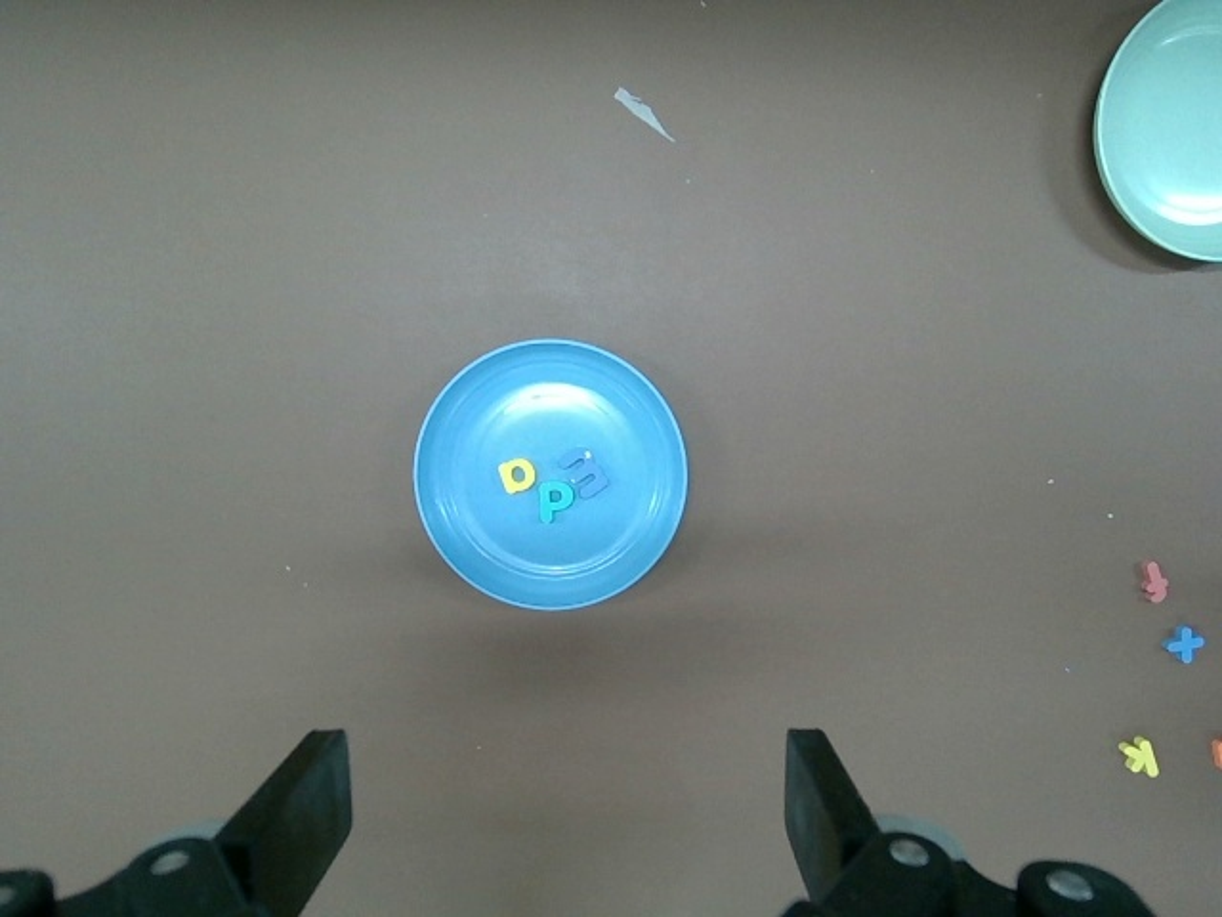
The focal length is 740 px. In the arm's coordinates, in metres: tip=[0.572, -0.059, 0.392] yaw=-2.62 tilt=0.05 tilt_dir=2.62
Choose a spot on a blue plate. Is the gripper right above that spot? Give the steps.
Blue plate: pixel (548, 447)
Where the gripper would land: (591, 483)
Offset right in the picture ≈ -0.031 m
Offset up in the picture ≈ 0.026 m
Picture right, in the arm's axes = (cos(yaw), sin(yaw)) = (cos(-2.62), sin(-2.62)) = (-0.867, -0.498)
Picture up, in the arm's axes = (-sin(yaw), cos(yaw)) = (0.498, -0.867)
Move = offset right · picture right + offset up · picture up = -0.031 · (-0.867, -0.498) + 0.026 · (0.498, -0.867) = (0.040, -0.007) m
Goal = tip + move = (0.572, -0.059) + (0.040, -0.007) = (0.612, -0.066) m
Length of the move = √(0.040² + (-0.007)²) = 0.041 m
Lined up (within 0.02 m)? 0.041 ≥ 0.02, so no
